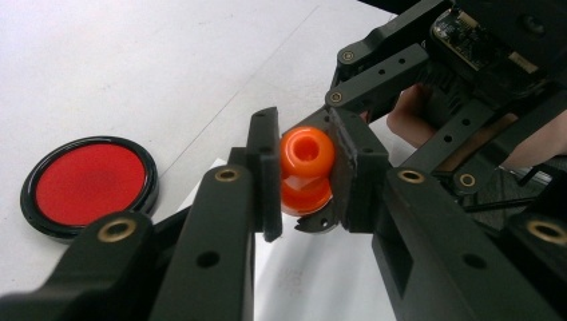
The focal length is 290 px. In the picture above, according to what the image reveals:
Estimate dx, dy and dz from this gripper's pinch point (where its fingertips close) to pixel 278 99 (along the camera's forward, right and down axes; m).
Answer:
(0.149, -0.009, -0.049)

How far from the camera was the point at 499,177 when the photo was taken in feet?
3.993

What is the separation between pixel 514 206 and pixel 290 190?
101.1 cm

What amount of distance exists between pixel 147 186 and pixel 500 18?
183 millimetres

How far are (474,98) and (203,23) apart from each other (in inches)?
10.89

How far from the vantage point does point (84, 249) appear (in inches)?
2.07

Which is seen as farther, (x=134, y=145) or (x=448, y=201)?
(x=134, y=145)

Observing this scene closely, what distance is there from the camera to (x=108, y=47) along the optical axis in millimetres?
256

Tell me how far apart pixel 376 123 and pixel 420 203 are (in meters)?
0.213

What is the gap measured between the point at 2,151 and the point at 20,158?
12 mm

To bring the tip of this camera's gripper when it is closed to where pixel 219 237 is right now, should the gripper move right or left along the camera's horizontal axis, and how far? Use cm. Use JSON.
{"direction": "left", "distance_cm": 1.7}

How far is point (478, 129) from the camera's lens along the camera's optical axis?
11.3 centimetres

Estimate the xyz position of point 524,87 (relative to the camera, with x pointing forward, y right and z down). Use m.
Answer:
(0.107, 0.089, -0.027)

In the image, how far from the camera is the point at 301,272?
17.1 cm

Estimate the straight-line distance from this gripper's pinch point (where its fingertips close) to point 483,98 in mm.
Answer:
78

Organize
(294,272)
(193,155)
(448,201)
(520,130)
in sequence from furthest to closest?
(193,155), (294,272), (520,130), (448,201)

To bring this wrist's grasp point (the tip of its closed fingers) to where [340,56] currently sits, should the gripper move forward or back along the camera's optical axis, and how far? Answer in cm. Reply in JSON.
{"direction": "forward", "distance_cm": 2.9}

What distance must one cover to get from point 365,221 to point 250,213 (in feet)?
0.127

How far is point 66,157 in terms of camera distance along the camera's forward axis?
173mm

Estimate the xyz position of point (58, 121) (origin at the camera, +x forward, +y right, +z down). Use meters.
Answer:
(0.201, -0.158, -0.028)

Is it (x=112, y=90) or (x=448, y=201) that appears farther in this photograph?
(x=112, y=90)

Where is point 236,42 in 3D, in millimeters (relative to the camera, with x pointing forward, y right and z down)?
(297, -49, -122)

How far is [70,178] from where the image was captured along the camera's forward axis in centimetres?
16.6

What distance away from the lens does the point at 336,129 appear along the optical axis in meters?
0.098

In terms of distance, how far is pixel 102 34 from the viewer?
0.871ft

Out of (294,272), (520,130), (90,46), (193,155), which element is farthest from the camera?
(90,46)
